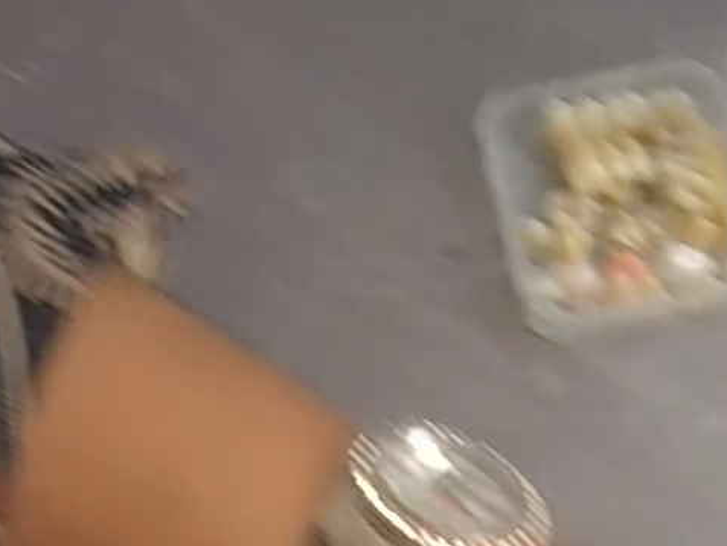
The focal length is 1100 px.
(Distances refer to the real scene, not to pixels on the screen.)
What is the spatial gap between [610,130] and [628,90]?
0.033ft

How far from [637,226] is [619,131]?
0.072 ft

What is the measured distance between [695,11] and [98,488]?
0.183 meters

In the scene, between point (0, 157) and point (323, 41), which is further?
point (323, 41)

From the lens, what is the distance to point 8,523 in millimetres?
166

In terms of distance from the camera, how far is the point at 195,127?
0.262 metres

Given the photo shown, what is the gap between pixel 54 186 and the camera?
19.7 cm

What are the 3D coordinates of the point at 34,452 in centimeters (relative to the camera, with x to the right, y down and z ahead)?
(-4.9, 2.6, 16.5)

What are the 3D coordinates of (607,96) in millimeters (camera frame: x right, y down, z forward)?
(55, -40, 244)

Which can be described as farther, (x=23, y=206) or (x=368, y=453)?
(x=23, y=206)

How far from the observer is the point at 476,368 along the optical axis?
23.6 centimetres

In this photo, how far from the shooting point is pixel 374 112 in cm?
26.6

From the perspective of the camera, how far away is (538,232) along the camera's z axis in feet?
0.786

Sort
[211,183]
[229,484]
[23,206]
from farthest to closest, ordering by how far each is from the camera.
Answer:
[211,183]
[23,206]
[229,484]

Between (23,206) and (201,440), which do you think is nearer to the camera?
(201,440)

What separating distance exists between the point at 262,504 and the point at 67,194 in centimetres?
7.1

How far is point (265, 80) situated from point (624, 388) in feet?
0.376

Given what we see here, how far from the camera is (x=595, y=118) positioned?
24.4cm

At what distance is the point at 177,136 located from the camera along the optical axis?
10.28 inches

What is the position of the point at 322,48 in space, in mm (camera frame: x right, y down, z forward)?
(-10, -56, 275)

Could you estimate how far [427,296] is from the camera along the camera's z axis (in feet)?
0.800

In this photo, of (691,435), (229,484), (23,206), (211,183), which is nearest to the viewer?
(229,484)

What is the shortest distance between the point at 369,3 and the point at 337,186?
0.173ft
